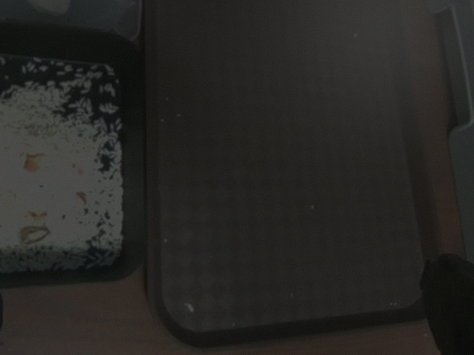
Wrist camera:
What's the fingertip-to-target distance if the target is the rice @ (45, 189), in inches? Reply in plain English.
The rice @ (45, 189) is located 11.2 in from the end effector's fingertips.
